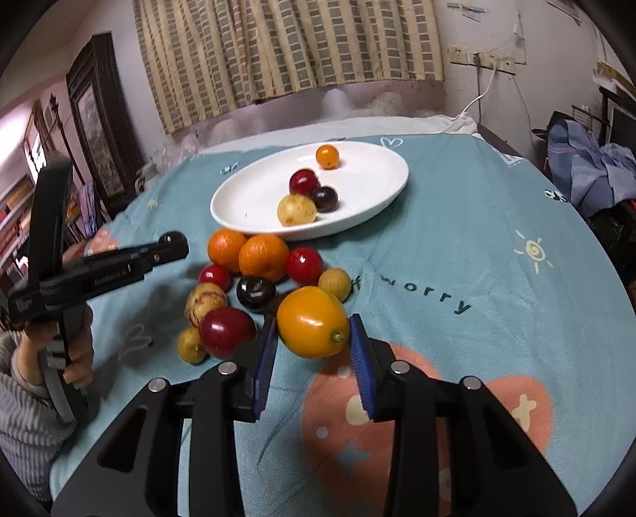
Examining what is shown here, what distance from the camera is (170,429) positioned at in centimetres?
5.1

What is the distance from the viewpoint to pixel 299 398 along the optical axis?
0.434ft

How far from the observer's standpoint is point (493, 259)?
6.29 inches

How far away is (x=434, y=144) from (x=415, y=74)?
0.657 metres

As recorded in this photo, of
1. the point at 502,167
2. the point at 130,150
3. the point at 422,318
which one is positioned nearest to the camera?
the point at 422,318

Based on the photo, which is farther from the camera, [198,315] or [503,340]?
[198,315]

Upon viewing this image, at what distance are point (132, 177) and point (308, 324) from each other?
174.0 centimetres

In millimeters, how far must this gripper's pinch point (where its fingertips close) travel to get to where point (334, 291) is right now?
52

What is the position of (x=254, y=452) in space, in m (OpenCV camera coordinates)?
(-0.035, 0.113, 0.107)

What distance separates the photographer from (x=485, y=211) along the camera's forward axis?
0.199 metres

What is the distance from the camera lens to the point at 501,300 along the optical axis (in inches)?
5.29

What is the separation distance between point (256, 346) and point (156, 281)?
0.238 metres

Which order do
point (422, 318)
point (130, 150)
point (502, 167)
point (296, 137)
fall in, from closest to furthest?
point (422, 318)
point (502, 167)
point (296, 137)
point (130, 150)

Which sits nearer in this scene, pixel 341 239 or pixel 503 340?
pixel 503 340

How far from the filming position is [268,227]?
0.272 m

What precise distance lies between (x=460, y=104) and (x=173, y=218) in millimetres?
1170

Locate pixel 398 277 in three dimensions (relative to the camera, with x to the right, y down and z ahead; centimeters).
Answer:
(6.7, 1.4, 18.7)

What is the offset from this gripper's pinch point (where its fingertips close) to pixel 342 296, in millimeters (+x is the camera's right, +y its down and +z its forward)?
(19, -9, 50)

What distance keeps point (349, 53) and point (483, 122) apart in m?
0.671

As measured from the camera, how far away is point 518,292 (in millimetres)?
130

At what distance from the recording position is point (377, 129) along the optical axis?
48.5cm

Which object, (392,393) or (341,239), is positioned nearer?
(392,393)

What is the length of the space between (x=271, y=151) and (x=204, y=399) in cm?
54.2

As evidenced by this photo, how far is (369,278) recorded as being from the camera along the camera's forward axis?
18.9cm

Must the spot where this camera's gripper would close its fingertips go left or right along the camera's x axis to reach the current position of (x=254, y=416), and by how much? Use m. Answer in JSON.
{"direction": "left", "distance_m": 0.020}

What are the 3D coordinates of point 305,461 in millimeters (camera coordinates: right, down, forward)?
(-5, 111, 100)

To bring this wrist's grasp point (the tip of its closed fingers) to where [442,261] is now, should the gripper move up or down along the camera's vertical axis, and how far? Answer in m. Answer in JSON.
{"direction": "up", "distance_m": 0.036}
